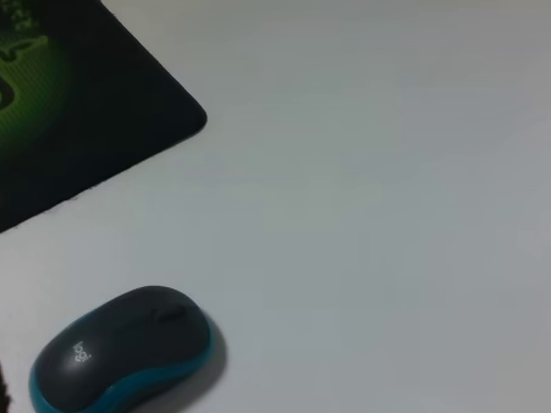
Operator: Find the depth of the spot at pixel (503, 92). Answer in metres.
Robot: 0.520 metres
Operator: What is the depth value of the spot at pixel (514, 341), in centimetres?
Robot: 40.0 centimetres
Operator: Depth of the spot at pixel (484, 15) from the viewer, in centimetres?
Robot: 57.4 centimetres
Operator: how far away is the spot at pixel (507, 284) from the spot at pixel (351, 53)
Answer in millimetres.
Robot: 221 millimetres
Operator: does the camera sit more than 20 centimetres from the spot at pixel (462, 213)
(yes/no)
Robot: yes
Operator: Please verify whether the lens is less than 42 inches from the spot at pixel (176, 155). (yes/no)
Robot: yes
